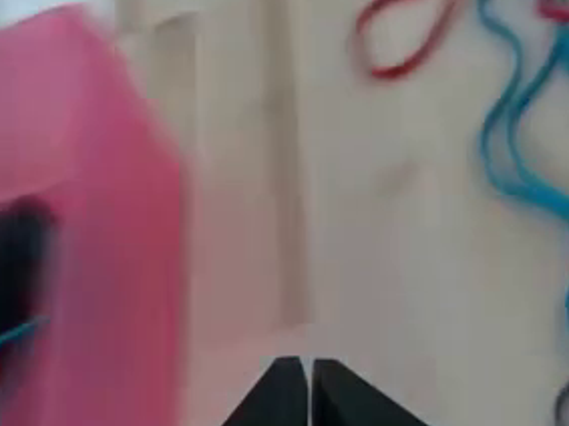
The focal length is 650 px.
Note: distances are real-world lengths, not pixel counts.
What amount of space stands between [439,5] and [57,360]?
0.579ft

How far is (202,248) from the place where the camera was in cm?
22.4

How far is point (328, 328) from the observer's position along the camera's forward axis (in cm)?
19.1

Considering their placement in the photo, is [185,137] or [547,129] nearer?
[547,129]

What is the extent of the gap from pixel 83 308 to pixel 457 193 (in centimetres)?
11.2

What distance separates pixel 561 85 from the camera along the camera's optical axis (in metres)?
0.202

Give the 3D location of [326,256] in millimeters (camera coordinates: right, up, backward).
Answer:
(13, -14, -203)

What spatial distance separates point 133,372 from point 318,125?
107 mm

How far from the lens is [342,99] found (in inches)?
9.14

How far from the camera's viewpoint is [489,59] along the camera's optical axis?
21.7cm

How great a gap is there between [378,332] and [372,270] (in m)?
0.020

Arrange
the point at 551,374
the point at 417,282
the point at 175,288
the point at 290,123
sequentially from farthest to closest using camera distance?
the point at 290,123 > the point at 175,288 > the point at 417,282 > the point at 551,374

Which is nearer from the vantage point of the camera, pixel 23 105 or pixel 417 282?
pixel 417 282

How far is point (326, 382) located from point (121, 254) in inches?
3.99

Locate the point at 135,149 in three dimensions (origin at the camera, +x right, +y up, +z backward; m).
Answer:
(-0.046, 0.019, -0.202)

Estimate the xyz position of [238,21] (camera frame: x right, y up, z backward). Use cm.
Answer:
(-1.9, 7.8, -27.4)

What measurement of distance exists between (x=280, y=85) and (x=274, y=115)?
0.014m

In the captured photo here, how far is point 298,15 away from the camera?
261 mm

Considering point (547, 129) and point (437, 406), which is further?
point (547, 129)

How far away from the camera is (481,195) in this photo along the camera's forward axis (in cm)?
19.4

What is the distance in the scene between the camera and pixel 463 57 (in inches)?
8.71

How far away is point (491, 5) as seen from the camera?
0.747ft

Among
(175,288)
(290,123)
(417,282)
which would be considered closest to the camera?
(417,282)
